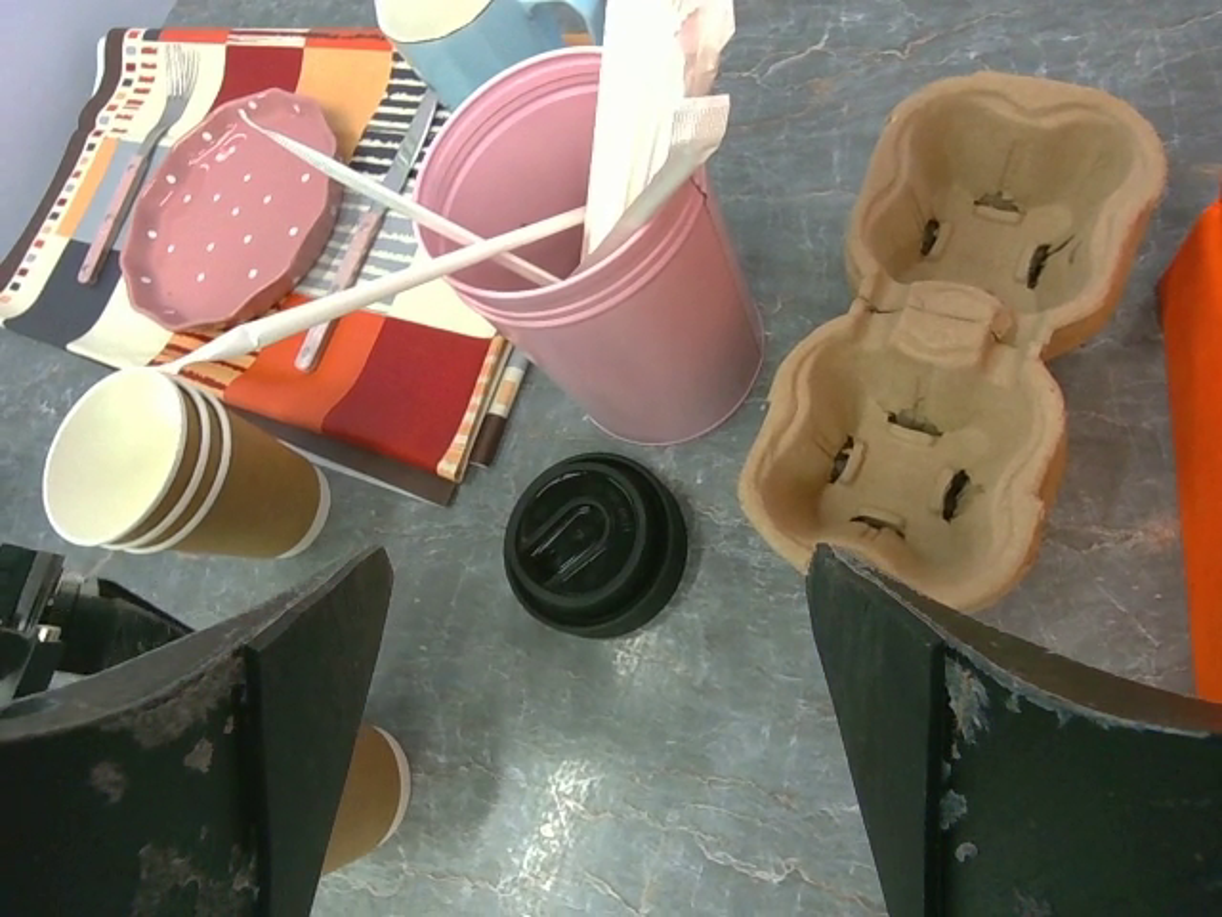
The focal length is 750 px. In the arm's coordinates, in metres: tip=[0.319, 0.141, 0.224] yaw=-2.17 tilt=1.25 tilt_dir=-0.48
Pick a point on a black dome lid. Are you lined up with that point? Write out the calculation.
Black dome lid: at (594, 545)
Where the gripper would land if lowered vertically: (763, 661)
Error right in the image ≈ -0.068 m
Error up in the image ≈ 0.052 m
Image right, in the arm's axes = (cos(yaw), sin(yaw)) = (cos(-2.17), sin(-2.17)) = (-0.564, -0.826)
Image up, in the arm's axes = (-sin(yaw), cos(yaw)) = (0.826, -0.564)
Move = error right × image right + error up × image up = -0.068 × (-0.564, -0.826) + 0.052 × (0.826, -0.564) = (0.081, 0.027) m
Goal = tip + move = (0.319, 0.141) + (0.081, 0.027) = (0.400, 0.168) m
Distance to move = √(0.081² + 0.027²) = 0.085 m
Lined up (within 0.02 m)? 0.085 ≥ 0.02, so no
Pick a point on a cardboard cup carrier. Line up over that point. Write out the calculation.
Cardboard cup carrier: at (955, 365)
Where the gripper would land if lowered vertically: (763, 661)
Error right in the image ≈ 0.090 m
Error up in the image ≈ 0.094 m
Image right, in the arm's axes = (cos(yaw), sin(yaw)) = (cos(-2.17), sin(-2.17)) = (-0.564, -0.826)
Image up, in the arm's axes = (-sin(yaw), cos(yaw)) = (0.826, -0.564)
Move = error right × image right + error up × image up = 0.090 × (-0.564, -0.826) + 0.094 × (0.826, -0.564) = (0.027, -0.127) m
Goal = tip + move = (0.319, 0.141) + (0.027, -0.127) = (0.346, 0.014) m
Distance to move = √(0.027² + (-0.127)²) = 0.130 m
Lined up to begin with (within 0.02 m)? 0.130 ≥ 0.02, so no
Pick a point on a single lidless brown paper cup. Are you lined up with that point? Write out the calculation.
Single lidless brown paper cup: at (373, 791)
Where the gripper would land if lowered vertically: (763, 661)
Error right in the image ≈ -0.179 m
Error up in the image ≈ -0.055 m
Image right, in the arm's axes = (cos(yaw), sin(yaw)) = (cos(-2.17), sin(-2.17)) = (-0.564, -0.826)
Image up, in the arm's axes = (-sin(yaw), cos(yaw)) = (0.826, -0.564)
Move = error right × image right + error up × image up = -0.179 × (-0.564, -0.826) + (-0.055) × (0.826, -0.564) = (0.056, 0.179) m
Goal = tip + move = (0.319, 0.141) + (0.056, 0.179) = (0.375, 0.320) m
Distance to move = √(0.056² + 0.179²) = 0.188 m
Lined up (within 0.02 m)? 0.188 ≥ 0.02, so no
